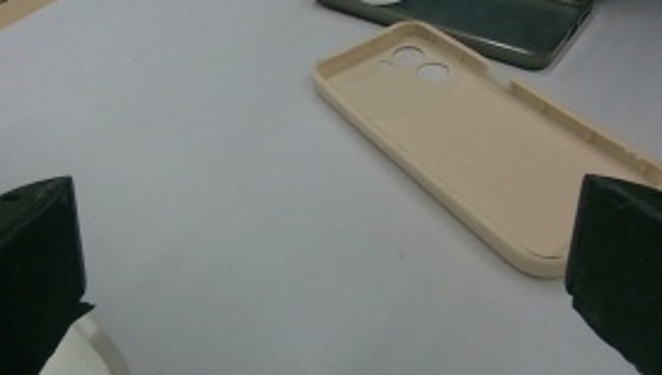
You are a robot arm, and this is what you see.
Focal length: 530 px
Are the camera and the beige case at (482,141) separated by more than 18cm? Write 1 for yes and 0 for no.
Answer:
1
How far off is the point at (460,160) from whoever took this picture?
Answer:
Approximately 25.8cm
